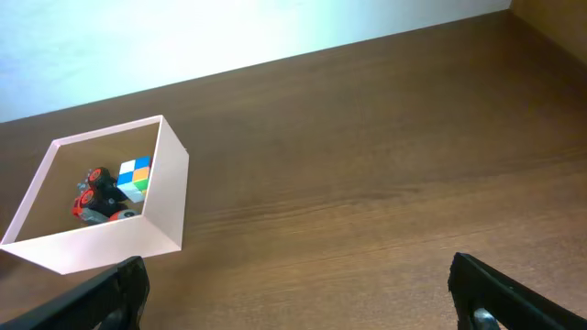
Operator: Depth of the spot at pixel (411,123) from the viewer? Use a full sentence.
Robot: The estimated depth of the spot at pixel (411,123) from the camera is 51.2 centimeters.
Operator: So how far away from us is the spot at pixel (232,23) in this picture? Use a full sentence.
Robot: Relative to the camera, the spot at pixel (232,23) sits at a depth of 63.0 centimeters.
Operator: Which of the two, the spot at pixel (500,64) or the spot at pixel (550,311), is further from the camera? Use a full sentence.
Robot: Of the spot at pixel (500,64) and the spot at pixel (550,311), the camera is farther from the spot at pixel (500,64).
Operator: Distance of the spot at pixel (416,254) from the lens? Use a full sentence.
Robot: The camera is separated from the spot at pixel (416,254) by 37.3 centimeters.
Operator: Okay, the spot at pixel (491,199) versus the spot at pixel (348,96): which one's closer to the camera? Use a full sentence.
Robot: Between the spot at pixel (491,199) and the spot at pixel (348,96), the one that comes first in depth is the spot at pixel (491,199).
